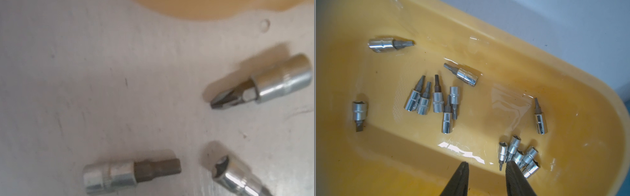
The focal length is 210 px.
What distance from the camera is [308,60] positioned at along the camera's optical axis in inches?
2.74

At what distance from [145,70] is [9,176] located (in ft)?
0.208

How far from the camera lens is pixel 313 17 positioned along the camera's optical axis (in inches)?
2.94

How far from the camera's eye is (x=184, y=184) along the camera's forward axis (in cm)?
7.9

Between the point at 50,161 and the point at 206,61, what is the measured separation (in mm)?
66

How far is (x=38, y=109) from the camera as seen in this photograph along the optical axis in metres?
0.077

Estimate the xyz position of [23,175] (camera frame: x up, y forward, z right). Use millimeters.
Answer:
(-28, 79, -50)

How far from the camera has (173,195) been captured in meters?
0.080

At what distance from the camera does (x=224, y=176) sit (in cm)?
7.3

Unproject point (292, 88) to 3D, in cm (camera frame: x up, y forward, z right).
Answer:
(0.3, 7.0, 4.5)

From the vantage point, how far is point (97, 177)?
73 millimetres

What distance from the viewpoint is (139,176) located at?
7.2 cm

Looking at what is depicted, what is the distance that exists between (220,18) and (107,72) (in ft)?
0.134

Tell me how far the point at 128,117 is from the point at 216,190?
4.4 cm

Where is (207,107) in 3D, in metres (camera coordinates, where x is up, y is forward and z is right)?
(-0.004, 0.078, 0.019)

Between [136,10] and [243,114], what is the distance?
1.98 inches

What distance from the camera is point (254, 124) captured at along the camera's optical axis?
0.258 ft

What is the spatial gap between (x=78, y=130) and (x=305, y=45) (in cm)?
8.5
